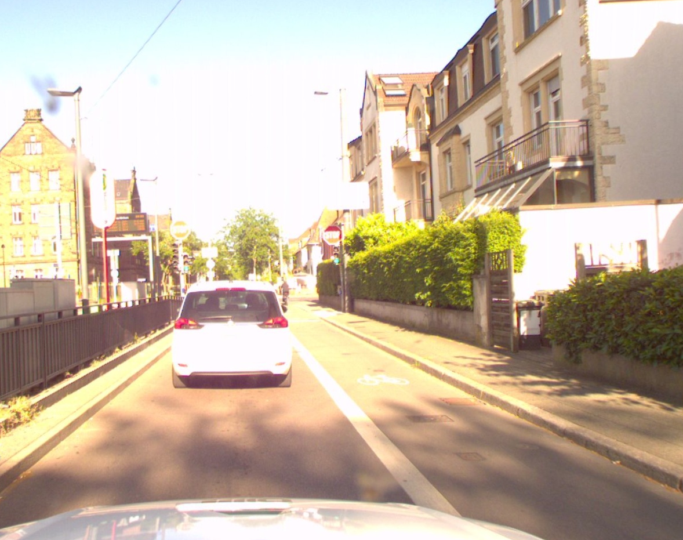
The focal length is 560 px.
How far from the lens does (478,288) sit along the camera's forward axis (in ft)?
39.1

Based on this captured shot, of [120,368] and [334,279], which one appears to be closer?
[120,368]

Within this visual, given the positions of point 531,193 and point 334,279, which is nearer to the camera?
point 531,193

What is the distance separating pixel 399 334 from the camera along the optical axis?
14783 mm

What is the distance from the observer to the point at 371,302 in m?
22.0

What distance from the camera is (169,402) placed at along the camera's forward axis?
7.22 m

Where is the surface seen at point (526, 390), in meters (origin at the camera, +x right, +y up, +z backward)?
(2.26, -1.54, -7.74)

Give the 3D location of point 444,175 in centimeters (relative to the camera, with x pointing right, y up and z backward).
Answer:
(449, 430, -2774)

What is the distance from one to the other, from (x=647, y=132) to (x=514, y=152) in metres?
4.68

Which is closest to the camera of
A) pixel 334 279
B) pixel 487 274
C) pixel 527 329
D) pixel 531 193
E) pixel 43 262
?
pixel 527 329

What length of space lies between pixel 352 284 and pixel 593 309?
662 inches

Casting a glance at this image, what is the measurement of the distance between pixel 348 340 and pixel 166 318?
19.2 feet

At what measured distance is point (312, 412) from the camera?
6.78 m

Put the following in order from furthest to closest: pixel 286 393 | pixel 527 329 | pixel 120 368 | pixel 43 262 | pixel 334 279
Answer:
pixel 43 262
pixel 334 279
pixel 527 329
pixel 120 368
pixel 286 393

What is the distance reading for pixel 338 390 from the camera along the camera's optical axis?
326 inches

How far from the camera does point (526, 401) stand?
23.6 ft

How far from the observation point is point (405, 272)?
16673mm

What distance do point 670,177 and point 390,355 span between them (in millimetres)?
9487

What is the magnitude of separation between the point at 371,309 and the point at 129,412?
1597 centimetres

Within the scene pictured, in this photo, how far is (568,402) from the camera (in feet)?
22.8

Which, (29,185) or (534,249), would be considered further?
(29,185)

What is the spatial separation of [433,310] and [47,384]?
405 inches

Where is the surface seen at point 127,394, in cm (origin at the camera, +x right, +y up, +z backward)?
(-309, -175, -758)
